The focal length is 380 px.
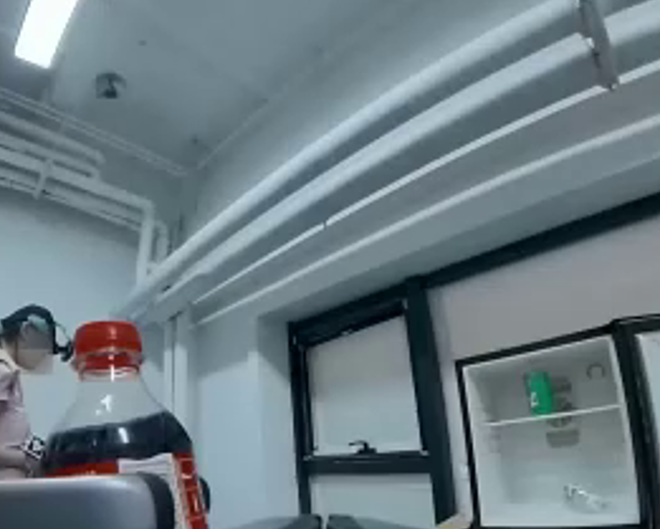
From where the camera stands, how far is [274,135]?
8.156 ft

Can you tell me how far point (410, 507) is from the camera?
5.032 ft

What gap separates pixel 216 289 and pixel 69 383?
112.2cm

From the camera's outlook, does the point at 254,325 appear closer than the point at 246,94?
Yes

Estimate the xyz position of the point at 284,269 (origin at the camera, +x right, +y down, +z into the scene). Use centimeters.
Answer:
(-25.9, 2.5, 217.1)

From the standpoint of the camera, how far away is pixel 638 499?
22.18 inches

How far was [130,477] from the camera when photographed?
3.52 inches

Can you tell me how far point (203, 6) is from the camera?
6.639 feet

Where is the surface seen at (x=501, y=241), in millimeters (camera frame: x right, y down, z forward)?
(750, -115, 1606)

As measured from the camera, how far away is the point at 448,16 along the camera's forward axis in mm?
1751

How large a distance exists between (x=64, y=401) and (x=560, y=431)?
2.567 meters

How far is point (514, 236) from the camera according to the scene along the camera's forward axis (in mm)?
1567

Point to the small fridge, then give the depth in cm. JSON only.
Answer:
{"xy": [613, 431], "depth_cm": 79.8}

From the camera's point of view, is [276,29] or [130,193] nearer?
[276,29]

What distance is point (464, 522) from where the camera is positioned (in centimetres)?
91.4

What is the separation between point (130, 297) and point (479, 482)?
2.319 meters

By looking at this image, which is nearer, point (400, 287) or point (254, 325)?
point (400, 287)

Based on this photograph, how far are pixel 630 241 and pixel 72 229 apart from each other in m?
3.296
